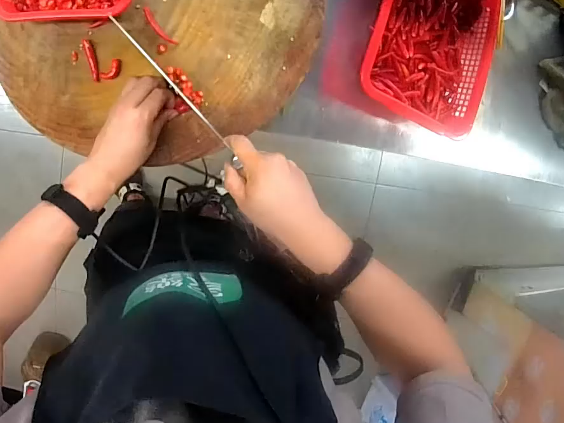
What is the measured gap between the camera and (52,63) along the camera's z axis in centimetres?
40.3

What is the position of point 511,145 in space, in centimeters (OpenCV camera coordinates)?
(51.3, -12.6, 74.7)

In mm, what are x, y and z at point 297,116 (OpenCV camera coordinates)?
(27, -149, 603)

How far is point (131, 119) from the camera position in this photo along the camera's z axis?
38.7cm

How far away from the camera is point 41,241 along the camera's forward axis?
32.7 cm

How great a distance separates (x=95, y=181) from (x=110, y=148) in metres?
0.040

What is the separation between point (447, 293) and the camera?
6.306 ft

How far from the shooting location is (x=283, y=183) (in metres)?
0.399

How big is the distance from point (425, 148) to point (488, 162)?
0.610ft

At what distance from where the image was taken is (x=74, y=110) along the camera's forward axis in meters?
0.427

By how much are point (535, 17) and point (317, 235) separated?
79.9cm

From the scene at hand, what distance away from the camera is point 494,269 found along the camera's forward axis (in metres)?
1.871

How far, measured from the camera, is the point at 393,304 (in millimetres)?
375

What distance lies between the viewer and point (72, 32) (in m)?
0.402

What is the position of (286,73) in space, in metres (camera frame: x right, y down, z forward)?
(0.008, -0.177, 0.486)

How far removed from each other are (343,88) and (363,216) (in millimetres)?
1044
